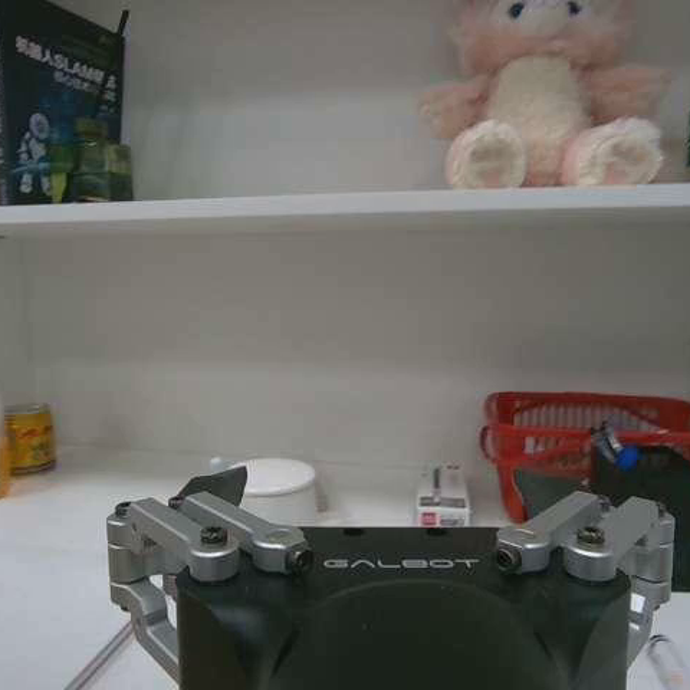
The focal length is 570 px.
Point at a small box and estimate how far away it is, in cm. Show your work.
Position in the image: (442, 502)
Edge pixels: (417, 496), (467, 496)
Apparent span = 467 - 417 = 50 px
Real span: about 5.6 cm
Depth = focal length * real span / apparent span = 570 * 5.6 / 50 = 63.8 cm
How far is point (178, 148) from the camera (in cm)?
79.9
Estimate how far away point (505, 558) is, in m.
0.123
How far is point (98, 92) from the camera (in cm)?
76.5
